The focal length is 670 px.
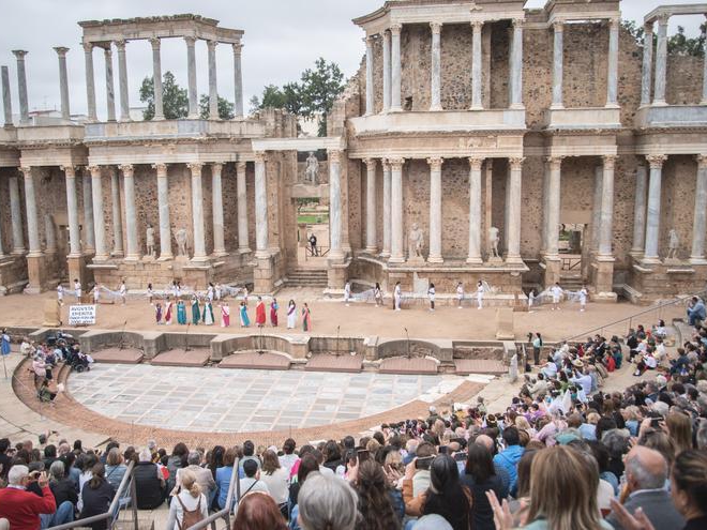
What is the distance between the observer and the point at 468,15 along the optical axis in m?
28.8

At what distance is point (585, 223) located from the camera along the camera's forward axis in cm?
3154

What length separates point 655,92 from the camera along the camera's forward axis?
2942cm

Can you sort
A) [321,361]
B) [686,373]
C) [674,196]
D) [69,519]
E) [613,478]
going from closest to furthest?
1. [613,478]
2. [69,519]
3. [686,373]
4. [321,361]
5. [674,196]

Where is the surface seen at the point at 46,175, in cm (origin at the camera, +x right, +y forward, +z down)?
(-1645, 3530, -482)

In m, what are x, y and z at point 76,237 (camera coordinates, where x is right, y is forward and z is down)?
(-14.07, 33.53, -1.42)

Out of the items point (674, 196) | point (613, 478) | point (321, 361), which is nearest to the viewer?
point (613, 478)

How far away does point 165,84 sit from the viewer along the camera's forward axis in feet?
235

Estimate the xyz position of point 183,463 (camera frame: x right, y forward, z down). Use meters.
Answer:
(-3.12, 12.20, 3.64)

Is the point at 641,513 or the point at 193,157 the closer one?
the point at 641,513

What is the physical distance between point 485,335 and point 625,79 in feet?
49.0

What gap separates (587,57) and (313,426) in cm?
2194

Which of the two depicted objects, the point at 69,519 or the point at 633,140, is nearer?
the point at 69,519

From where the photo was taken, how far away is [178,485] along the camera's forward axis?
8262 millimetres

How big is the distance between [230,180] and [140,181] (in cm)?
456

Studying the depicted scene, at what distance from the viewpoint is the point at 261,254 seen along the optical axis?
32.0 meters

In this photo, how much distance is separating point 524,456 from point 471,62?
26492mm

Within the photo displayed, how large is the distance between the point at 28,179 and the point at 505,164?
2346 centimetres

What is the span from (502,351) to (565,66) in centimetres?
1503

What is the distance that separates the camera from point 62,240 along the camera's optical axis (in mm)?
36193

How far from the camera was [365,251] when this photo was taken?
33.2 m

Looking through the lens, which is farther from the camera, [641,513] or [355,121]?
[355,121]

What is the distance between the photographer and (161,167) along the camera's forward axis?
3180 cm
